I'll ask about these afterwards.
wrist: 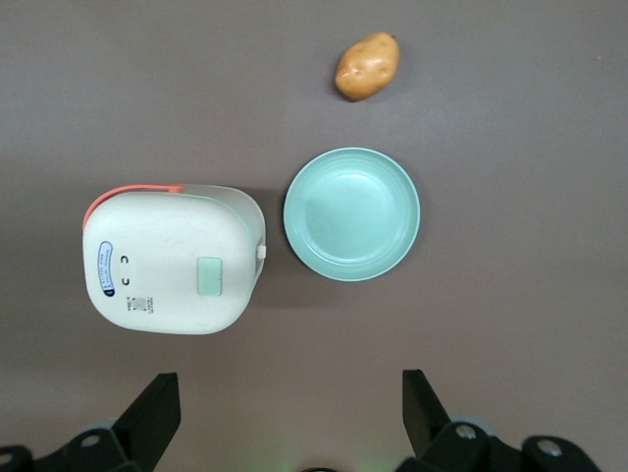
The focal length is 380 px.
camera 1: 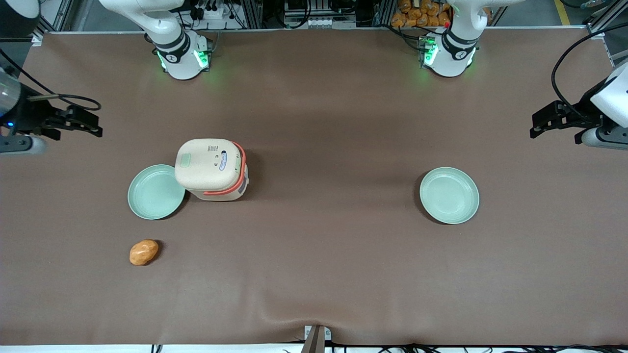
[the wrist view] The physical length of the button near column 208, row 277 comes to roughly 42 millimetres.
